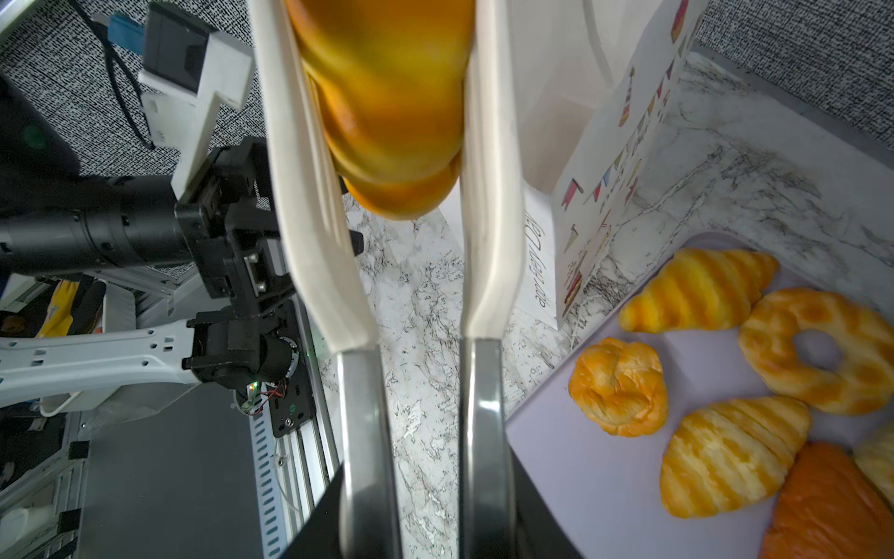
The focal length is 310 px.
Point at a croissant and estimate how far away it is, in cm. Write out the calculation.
Location: (703, 292)
Endpoints: (696, 248), (700, 328)
Span in pixels = √((700 - 696)² + (328 - 248)²) = 80 px
Actual span ≈ 7.6 cm
Distance from the camera = focal length · actual span / span in pixels = 310 · 7.6 / 80 = 29.4 cm
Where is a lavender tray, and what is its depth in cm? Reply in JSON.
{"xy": [594, 472], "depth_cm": 32.0}
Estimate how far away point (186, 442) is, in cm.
52.1
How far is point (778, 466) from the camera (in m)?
0.25
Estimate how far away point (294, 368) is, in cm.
48.6
